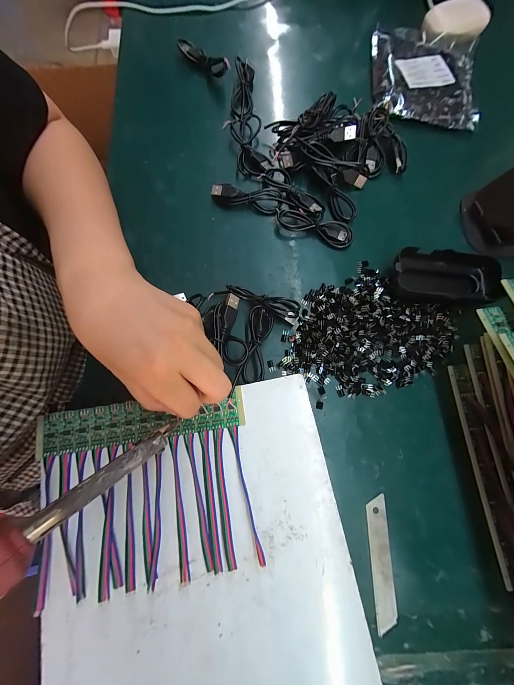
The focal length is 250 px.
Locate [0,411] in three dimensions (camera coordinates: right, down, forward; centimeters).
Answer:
(-18.4, 5.0, 18.1)

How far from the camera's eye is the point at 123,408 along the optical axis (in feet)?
0.691

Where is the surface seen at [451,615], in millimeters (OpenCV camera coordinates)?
(163, 229, 211)

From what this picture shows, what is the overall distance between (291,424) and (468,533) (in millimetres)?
194

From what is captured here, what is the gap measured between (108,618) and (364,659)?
0.181 m

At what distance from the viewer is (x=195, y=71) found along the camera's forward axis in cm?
34.7

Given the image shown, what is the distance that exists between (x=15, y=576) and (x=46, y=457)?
9.2 cm

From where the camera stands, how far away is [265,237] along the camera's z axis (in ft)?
0.962

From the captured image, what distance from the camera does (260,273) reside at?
0.279 m

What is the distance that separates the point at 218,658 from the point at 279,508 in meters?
0.098

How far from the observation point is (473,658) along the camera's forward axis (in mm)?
205

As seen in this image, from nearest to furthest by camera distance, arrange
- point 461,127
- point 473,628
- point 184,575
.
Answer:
point 184,575
point 473,628
point 461,127

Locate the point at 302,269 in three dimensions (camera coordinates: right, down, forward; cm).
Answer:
(5.2, -8.3, 28.8)

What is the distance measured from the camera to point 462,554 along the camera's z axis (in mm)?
225

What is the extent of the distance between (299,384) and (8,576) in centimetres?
20.2

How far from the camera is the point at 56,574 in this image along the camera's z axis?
18.0cm

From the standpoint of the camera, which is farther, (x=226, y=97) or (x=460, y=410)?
(x=226, y=97)

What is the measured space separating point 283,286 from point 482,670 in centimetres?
36.8

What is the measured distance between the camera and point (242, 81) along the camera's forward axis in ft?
1.069

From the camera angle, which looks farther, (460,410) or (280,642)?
(460,410)

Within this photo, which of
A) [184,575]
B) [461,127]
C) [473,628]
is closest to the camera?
[184,575]

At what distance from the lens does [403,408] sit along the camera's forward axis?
0.253m
